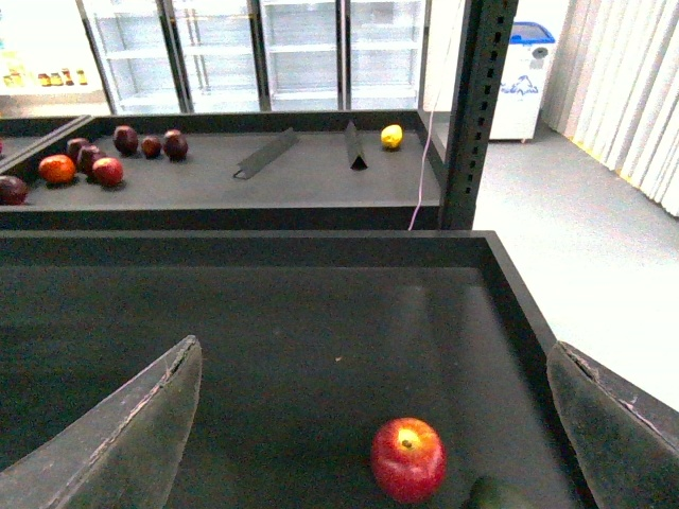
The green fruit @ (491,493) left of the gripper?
No

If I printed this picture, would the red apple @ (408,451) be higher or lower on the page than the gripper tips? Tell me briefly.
In the picture, the red apple @ (408,451) appears lower than the gripper tips.

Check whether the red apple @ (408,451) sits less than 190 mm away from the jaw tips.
No

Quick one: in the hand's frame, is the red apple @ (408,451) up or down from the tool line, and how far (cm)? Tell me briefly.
It's 32.8 cm down.

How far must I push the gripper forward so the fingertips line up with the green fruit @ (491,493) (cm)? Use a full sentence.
The axial distance from the jaws to the green fruit @ (491,493) is 17.5 cm.

